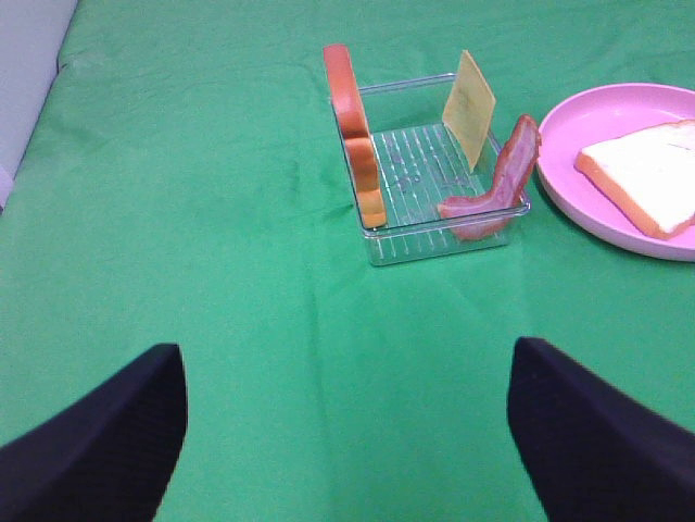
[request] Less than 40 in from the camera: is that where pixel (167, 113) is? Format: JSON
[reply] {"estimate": true}
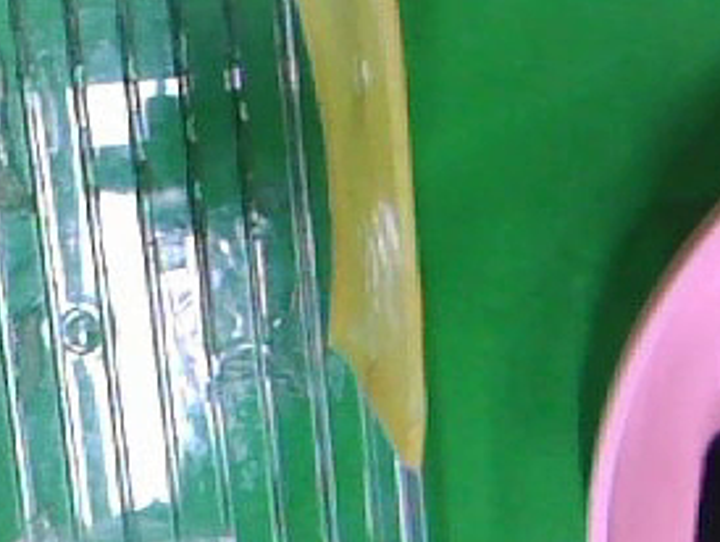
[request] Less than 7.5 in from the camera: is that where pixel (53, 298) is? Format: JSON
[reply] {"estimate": false}
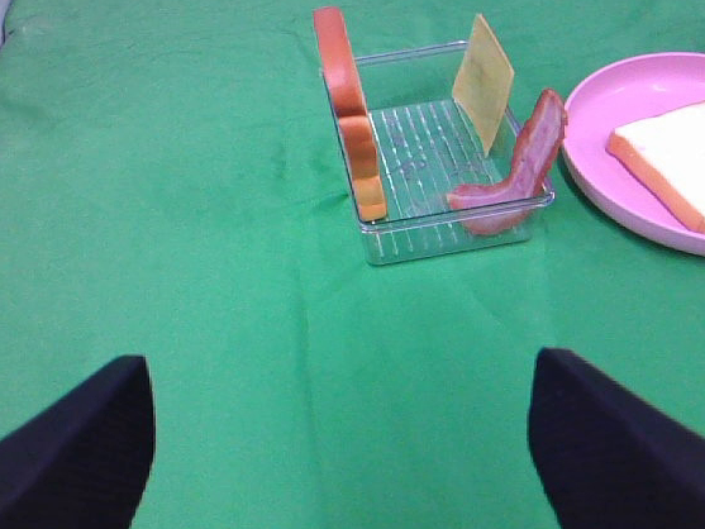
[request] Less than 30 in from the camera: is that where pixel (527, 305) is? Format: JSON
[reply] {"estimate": true}
